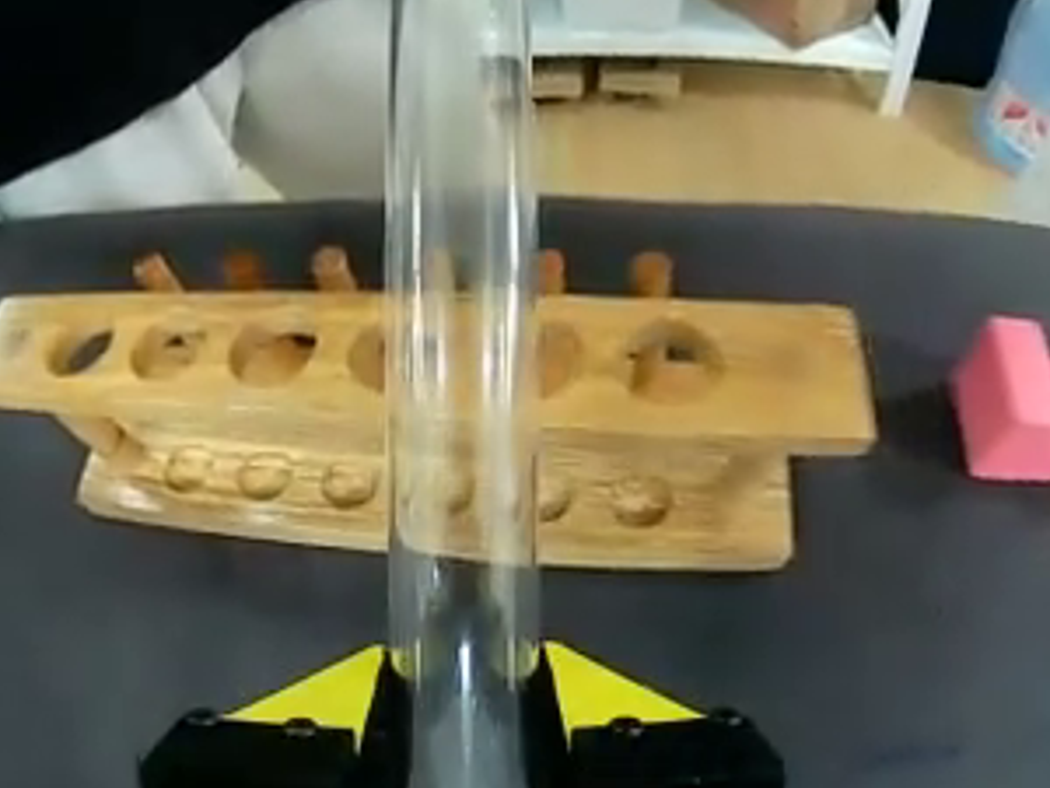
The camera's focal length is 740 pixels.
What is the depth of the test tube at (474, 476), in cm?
10.3
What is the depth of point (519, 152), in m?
0.107
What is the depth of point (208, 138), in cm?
41.2
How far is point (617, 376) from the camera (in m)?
0.154
